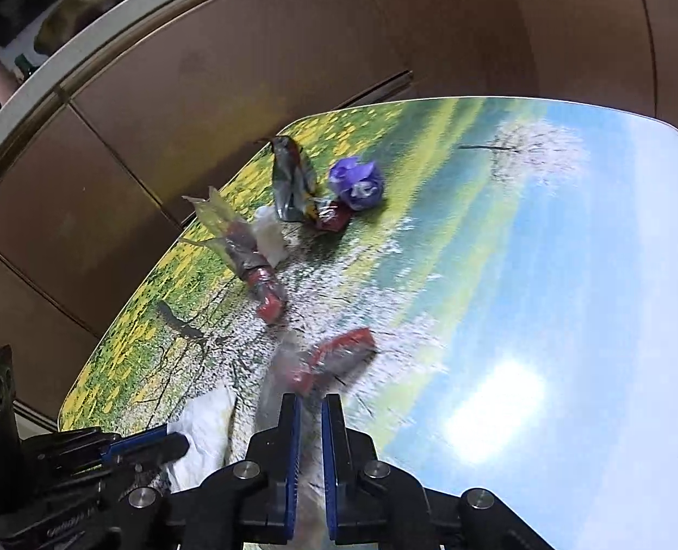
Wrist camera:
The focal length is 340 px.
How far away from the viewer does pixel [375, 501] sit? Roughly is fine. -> 7 cm
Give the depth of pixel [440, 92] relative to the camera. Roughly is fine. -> 70 cm
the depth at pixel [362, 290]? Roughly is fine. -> 22 cm
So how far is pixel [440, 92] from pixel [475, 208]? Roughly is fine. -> 63 cm
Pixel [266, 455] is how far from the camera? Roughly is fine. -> 9 cm
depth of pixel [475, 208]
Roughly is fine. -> 23 cm
